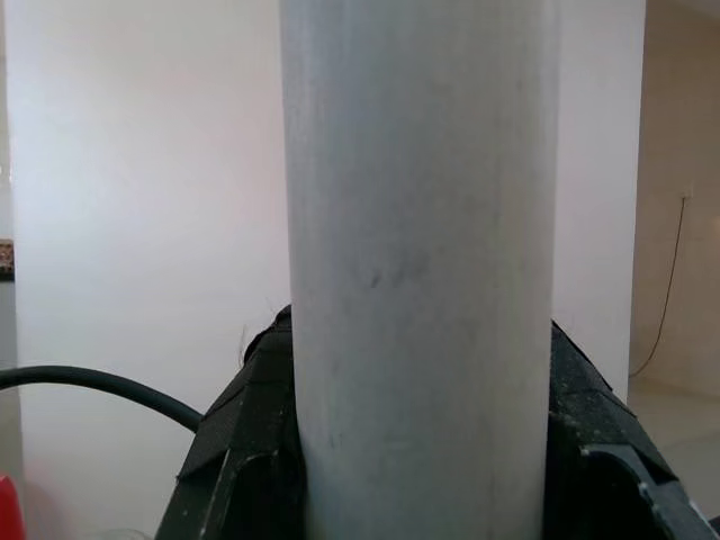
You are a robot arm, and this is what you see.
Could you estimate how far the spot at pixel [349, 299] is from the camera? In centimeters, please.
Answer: 5.5 cm
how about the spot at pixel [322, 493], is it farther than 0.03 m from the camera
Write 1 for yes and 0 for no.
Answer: 1
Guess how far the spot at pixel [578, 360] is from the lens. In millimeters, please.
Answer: 70 mm
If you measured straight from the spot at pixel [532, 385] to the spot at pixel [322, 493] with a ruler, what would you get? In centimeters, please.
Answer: 3.1 cm
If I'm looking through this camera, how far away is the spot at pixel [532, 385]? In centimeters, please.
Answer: 5.9 cm
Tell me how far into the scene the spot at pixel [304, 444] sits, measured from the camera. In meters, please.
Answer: 0.062 m
